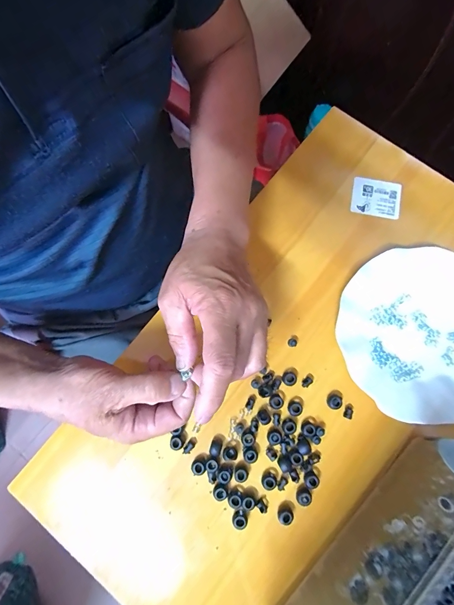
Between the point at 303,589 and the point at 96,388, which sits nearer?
the point at 96,388

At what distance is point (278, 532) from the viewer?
303 mm

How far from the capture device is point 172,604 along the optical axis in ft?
0.940

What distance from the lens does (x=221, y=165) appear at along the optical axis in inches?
10.98

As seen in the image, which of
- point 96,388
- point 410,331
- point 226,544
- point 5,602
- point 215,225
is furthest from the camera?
point 5,602

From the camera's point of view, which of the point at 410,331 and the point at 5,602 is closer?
the point at 410,331

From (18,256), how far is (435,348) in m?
0.429

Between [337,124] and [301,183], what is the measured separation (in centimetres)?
8.9

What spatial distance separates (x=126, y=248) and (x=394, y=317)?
12.02 inches

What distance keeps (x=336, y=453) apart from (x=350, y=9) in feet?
2.561

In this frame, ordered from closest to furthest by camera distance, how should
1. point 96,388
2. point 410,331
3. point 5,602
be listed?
point 96,388
point 410,331
point 5,602

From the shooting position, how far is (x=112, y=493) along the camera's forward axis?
1.025 feet

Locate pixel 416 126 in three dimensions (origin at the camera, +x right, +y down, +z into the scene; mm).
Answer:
(409, -380, 649)

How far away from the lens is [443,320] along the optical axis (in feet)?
1.099

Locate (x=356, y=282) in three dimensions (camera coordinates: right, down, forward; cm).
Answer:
(14.5, -2.2, 33.6)

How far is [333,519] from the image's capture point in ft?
1.003

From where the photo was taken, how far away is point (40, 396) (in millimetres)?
235

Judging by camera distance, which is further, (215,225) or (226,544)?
(226,544)

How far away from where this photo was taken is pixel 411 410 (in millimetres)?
305

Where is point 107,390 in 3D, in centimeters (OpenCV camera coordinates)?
(-9.2, 6.8, 23.1)

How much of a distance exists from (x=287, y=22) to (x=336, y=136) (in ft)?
1.306

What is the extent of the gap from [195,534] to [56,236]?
31.9 cm

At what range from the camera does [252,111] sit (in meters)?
0.306
